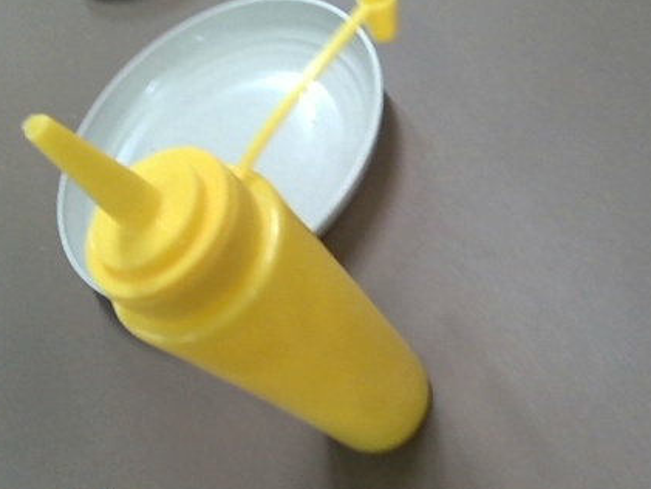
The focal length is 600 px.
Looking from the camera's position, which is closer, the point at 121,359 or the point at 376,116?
the point at 376,116

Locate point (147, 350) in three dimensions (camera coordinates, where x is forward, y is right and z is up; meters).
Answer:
(0.306, -0.092, -0.055)

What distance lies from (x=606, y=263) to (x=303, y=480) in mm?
152

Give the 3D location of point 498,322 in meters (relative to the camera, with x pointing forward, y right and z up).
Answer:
(0.243, 0.071, -0.032)

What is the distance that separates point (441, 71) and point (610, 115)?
0.089 meters

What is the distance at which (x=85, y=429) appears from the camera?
0.297 m

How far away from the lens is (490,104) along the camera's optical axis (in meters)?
0.297

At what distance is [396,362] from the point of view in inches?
7.88

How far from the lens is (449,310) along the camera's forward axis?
253 millimetres

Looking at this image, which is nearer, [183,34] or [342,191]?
[342,191]

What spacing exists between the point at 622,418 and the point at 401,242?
0.119 metres

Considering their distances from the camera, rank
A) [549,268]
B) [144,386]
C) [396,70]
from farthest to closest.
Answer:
[396,70]
[144,386]
[549,268]

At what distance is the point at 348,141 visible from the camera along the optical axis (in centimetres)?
30.5

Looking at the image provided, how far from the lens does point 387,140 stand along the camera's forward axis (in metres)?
0.311

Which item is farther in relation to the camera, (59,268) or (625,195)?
(59,268)

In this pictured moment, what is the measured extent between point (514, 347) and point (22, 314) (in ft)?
0.929

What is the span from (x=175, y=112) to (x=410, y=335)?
0.213m

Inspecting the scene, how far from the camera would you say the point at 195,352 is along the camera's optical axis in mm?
135

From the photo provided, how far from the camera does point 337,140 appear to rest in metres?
0.311

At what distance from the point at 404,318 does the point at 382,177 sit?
77mm

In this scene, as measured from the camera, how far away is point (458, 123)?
299 millimetres

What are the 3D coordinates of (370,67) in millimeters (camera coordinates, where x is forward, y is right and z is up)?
(309, 23, 89)

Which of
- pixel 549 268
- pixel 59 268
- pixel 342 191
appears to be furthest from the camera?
pixel 59 268
